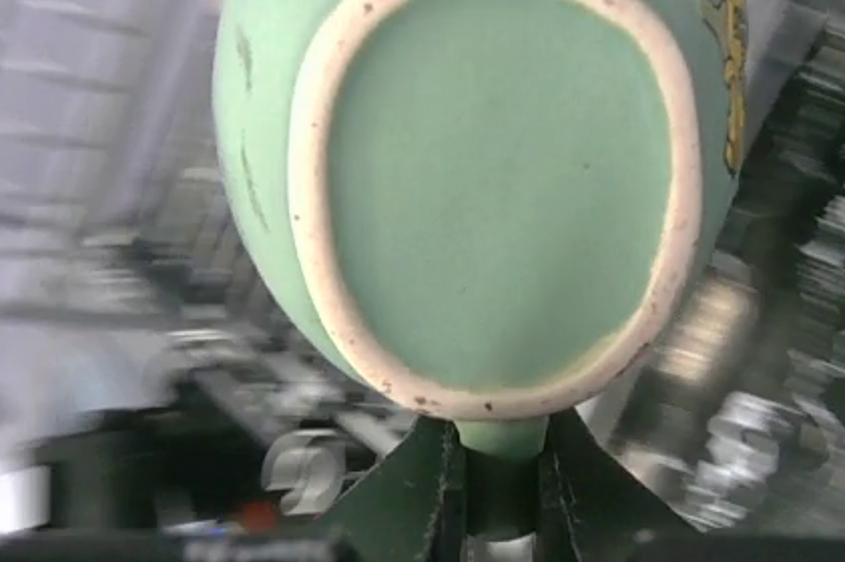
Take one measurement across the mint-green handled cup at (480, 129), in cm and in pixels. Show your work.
Physical size ≈ 6.4 cm
Endpoints: (219, 129), (739, 129)
Size in the image = 739 - 219 = 520 px
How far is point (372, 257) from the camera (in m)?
0.088
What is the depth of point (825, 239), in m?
0.389
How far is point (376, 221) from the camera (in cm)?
8.7
